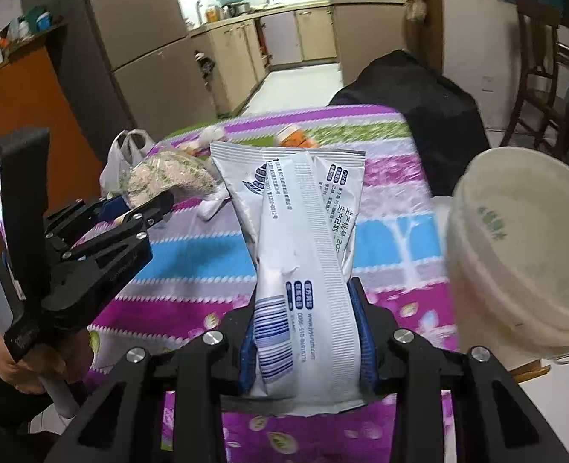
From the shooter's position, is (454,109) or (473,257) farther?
(454,109)

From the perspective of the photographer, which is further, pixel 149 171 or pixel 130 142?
pixel 130 142

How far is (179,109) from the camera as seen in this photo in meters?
1.081

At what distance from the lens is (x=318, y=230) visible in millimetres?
106

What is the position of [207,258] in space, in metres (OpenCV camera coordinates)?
(-0.090, 0.031, 0.294)

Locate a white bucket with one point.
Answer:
[537, 250]

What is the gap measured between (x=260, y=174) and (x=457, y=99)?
126.0 centimetres

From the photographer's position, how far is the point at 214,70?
1.497 meters

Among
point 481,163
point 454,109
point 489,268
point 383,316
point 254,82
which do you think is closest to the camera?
point 383,316

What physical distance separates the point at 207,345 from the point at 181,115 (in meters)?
1.277

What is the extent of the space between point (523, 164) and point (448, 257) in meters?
0.182

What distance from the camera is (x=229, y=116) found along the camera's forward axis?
1787 millimetres

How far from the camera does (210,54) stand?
1396mm

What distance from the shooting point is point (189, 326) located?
241 mm

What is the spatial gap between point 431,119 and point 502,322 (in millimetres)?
982

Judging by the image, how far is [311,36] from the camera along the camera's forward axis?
7.616 feet

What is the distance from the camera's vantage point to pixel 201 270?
0.284m

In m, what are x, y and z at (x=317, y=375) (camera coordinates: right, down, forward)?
(0.011, 0.051, 0.082)
